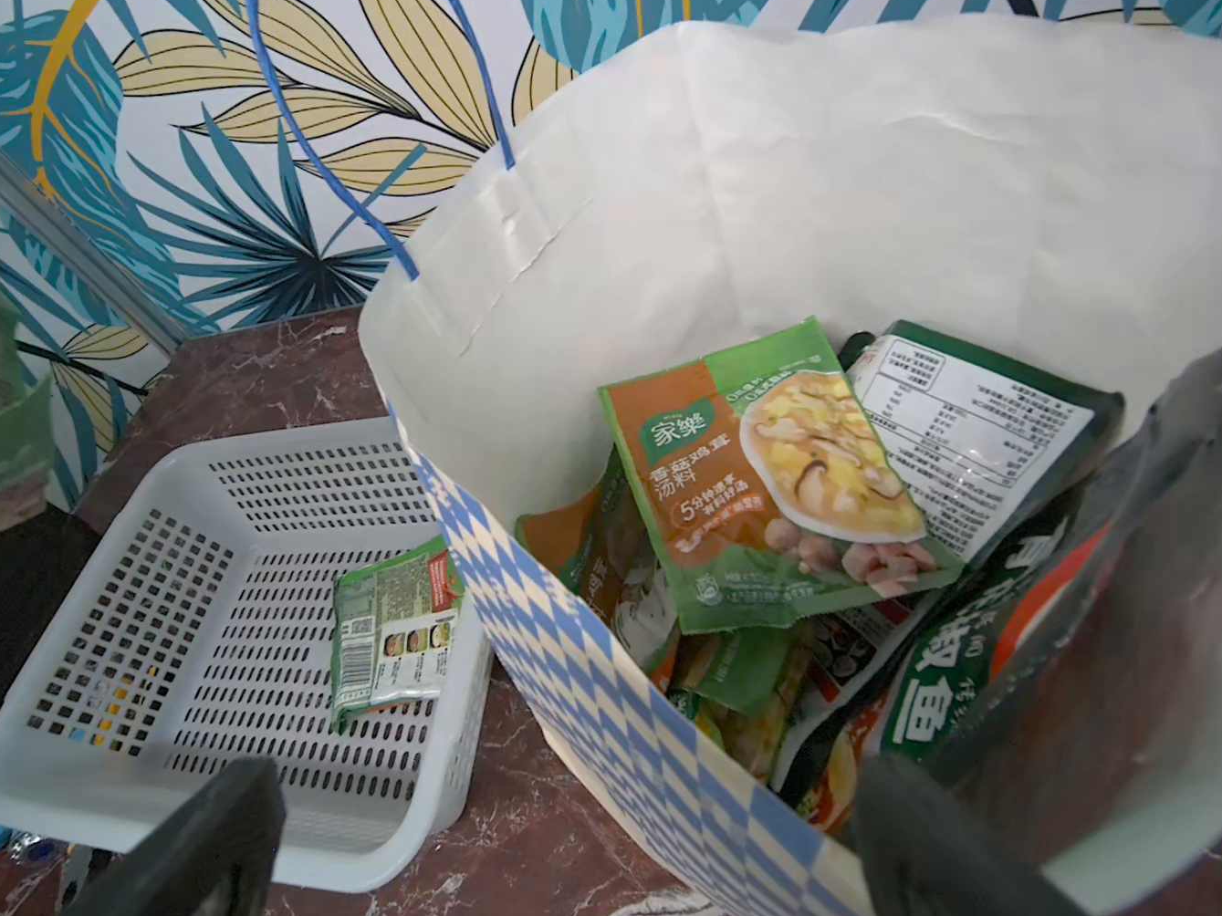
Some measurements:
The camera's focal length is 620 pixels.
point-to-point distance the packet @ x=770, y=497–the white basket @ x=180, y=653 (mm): 492
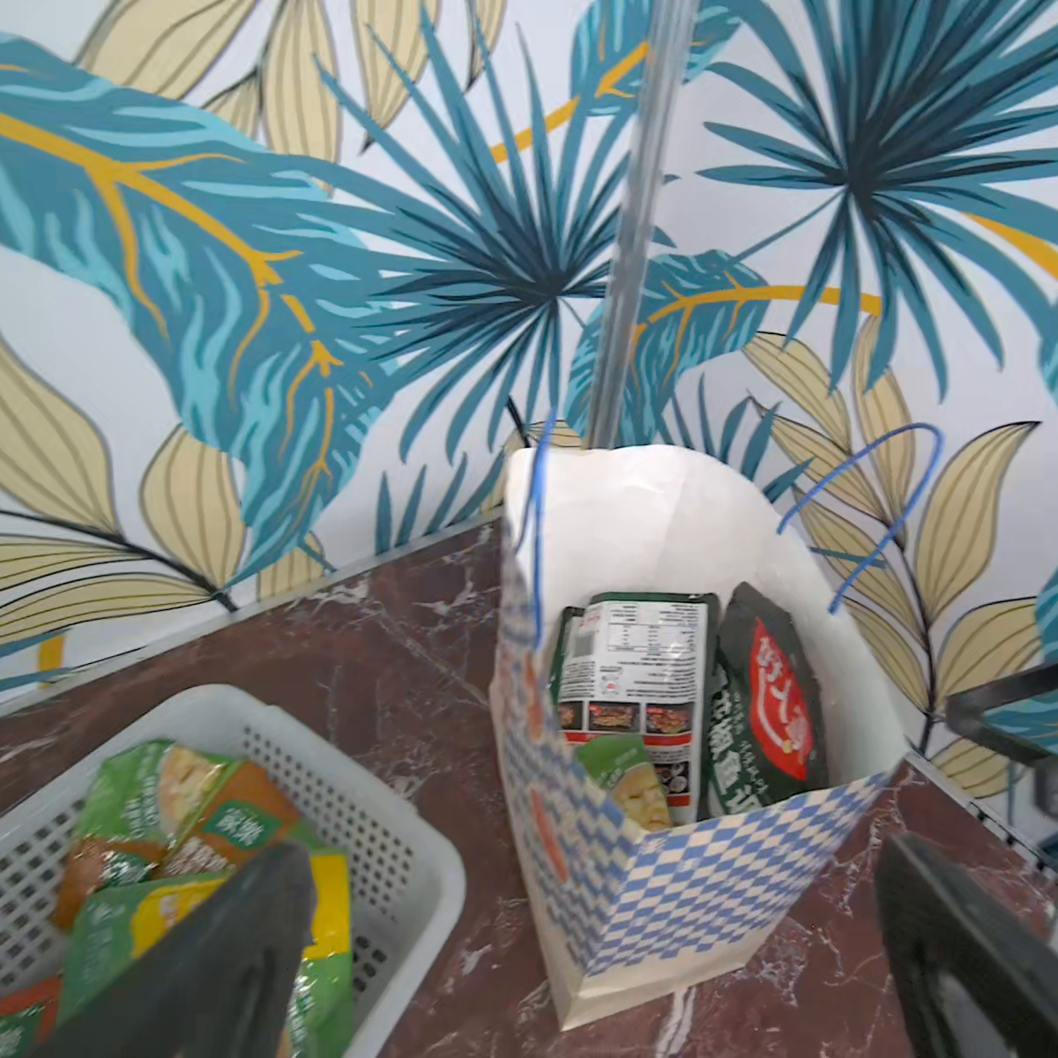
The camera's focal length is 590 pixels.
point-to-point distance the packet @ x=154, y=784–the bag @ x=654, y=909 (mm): 346
